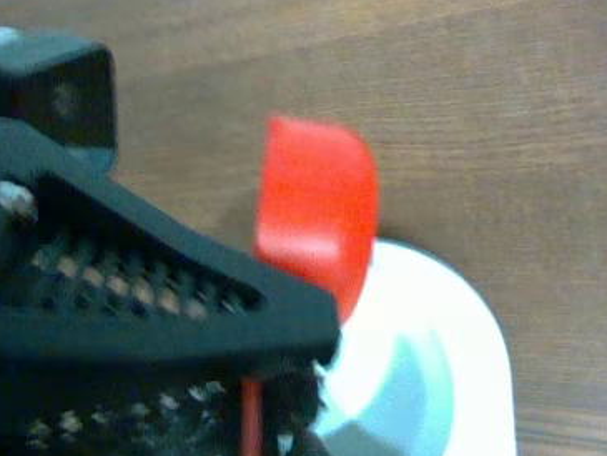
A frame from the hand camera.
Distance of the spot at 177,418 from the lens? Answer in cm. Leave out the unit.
9.8
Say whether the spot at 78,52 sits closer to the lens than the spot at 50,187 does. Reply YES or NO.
NO
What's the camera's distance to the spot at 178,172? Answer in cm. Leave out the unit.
39.7
